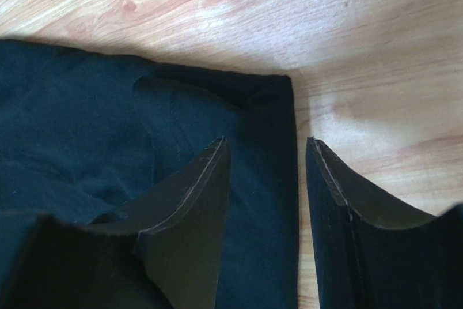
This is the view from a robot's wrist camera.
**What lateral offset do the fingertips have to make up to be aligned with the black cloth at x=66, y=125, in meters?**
Maybe 0.131 meters left.

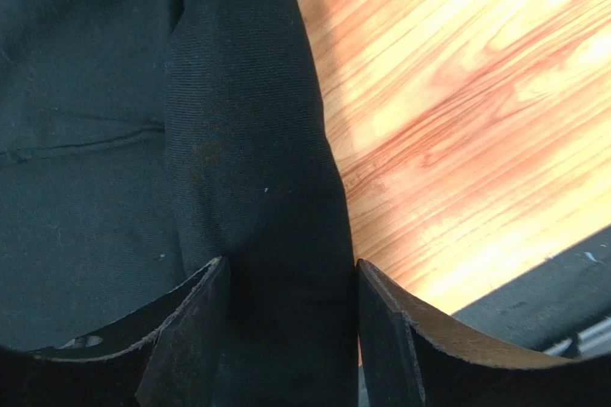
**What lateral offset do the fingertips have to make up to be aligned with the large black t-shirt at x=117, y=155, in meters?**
Maybe 0.075 meters left.

